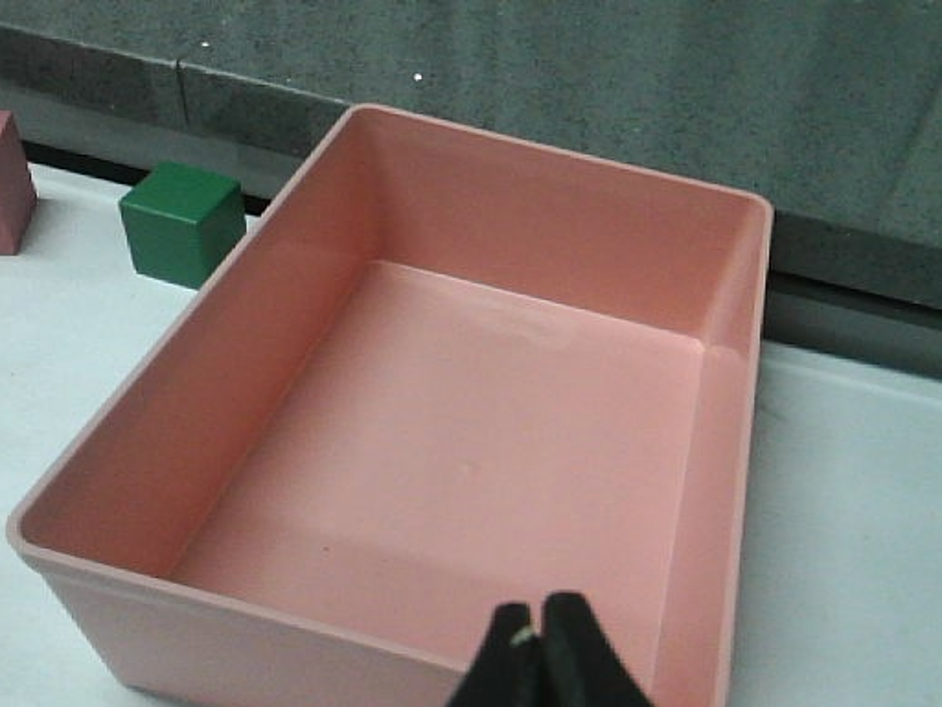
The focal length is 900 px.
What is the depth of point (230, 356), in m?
0.409
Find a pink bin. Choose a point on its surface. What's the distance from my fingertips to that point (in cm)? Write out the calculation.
Where the fingertips would meet: pixel (553, 667), depth ≈ 11.7 cm
Pink bin: pixel (453, 394), depth ≈ 48.8 cm
Forward = object depth − fingertip depth = 48.8 − 11.7 = 37.1 cm
Right of the fingertips ≈ -5.2 cm
Down from the fingertips ≈ -4.7 cm
Total distance = √(forward² + right² + down²) = √(37.1² + (-5.2)² + (-4.7)²) = 37.8 cm
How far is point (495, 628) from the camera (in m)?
0.104
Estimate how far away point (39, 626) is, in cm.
36.9
